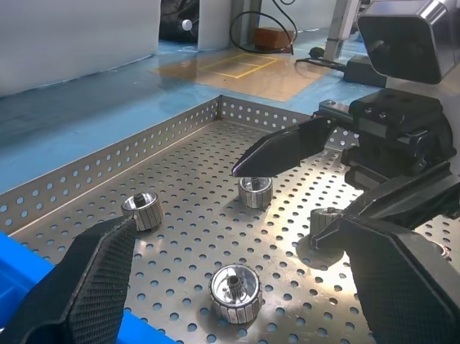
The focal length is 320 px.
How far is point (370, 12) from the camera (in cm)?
16.4
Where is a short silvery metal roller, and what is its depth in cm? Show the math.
Position in the image: (143, 205)
Edge pixels: (135, 194), (151, 227)
Size in pixels = sqrt((151 - 135)^2 + (227 - 194)^2) = 37 px
Physical size: about 3.3 cm
Depth = focal length * physical size / size in pixels = 320 * 3.3 / 37 = 28.5 cm
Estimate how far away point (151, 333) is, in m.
0.144
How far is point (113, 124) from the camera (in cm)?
48.8
